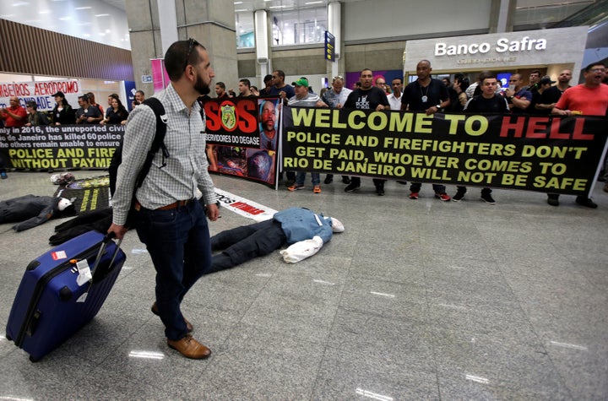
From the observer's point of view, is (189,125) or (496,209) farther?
(496,209)

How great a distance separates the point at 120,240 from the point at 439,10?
19459mm

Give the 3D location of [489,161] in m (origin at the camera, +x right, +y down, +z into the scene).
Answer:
(2.74, -0.57, 4.98)

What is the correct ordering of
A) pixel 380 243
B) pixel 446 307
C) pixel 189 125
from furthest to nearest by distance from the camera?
pixel 380 243 > pixel 446 307 > pixel 189 125

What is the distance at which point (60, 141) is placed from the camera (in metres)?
7.42

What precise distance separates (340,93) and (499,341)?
198 inches

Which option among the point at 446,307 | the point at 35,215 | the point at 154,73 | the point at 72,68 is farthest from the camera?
the point at 72,68

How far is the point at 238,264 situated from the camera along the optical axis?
3168 mm

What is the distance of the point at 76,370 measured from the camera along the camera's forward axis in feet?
6.35

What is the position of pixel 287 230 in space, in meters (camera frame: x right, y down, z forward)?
(-0.17, 0.31, 3.43)

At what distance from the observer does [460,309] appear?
2.51 m

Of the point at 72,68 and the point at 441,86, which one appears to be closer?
the point at 441,86

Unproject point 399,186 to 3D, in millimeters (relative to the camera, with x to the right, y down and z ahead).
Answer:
(1754, -265, 6215)

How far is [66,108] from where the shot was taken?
7.93m

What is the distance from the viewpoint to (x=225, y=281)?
114 inches

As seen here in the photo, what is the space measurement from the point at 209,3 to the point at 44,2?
32.1 ft

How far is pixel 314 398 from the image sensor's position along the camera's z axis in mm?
1751

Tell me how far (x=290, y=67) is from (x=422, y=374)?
1998 centimetres

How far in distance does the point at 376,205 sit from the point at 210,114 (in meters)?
3.79

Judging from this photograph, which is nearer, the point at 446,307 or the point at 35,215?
the point at 446,307

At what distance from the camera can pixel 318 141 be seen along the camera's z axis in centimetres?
556

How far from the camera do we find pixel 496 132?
15.9 feet

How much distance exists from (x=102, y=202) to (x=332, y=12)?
16869mm
